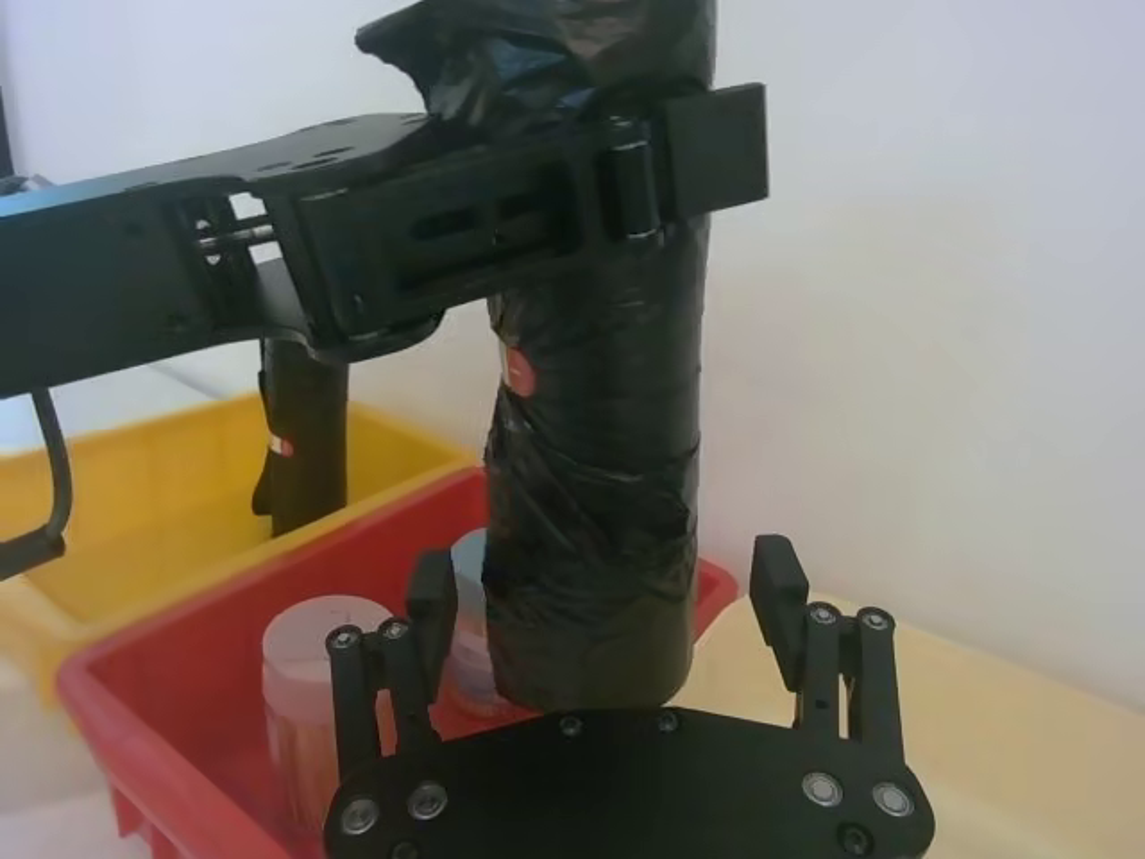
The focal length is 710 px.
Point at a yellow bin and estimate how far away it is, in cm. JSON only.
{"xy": [165, 527], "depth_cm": 44.6}
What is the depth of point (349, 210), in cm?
10.5
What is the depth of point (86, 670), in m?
0.25
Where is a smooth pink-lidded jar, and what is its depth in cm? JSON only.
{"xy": [296, 663], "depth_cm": 24.9}
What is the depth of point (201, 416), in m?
0.46
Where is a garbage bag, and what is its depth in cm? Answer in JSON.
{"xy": [594, 437], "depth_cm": 14.5}
